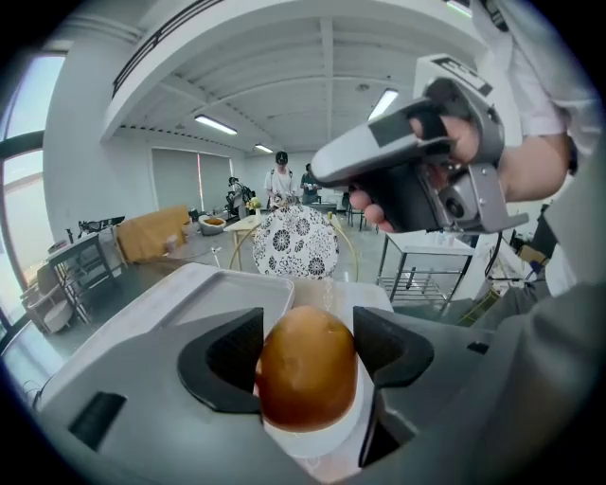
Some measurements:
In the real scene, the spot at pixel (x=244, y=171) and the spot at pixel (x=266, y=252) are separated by 18.0 ft, point to point.
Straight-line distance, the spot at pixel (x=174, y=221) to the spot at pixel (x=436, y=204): 13.7 ft.
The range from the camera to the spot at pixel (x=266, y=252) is 2.1 ft.
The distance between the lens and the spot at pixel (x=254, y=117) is 8.1 ft.
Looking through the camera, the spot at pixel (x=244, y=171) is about 16.1 ft away.
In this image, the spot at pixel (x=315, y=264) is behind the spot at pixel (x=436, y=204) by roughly 1.8 ft.
